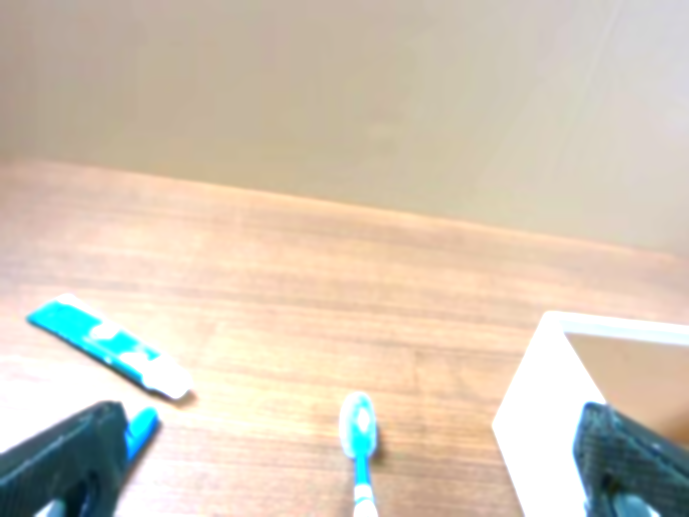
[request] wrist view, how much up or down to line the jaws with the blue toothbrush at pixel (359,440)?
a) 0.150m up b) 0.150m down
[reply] b
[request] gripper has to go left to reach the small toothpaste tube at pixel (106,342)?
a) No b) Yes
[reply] b
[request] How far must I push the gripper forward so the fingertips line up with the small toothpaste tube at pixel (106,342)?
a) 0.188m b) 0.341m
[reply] a
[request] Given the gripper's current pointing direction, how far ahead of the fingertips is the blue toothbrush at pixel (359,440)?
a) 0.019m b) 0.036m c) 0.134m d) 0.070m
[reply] c
